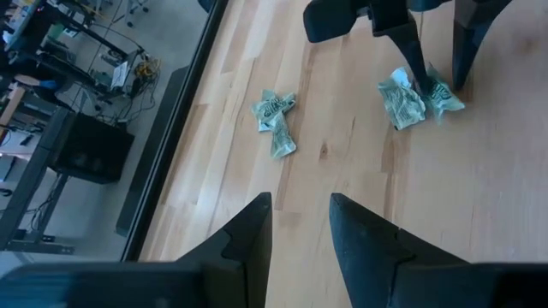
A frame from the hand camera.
fingertip-to-pale green packet seen at (442, 101) distance (meters):
0.19
fingertip approach offset of the green-white paper packet seen at (404, 103) (meters):
0.16
the green-white paper packet seen at (404, 103) L/R of the jaws:
right
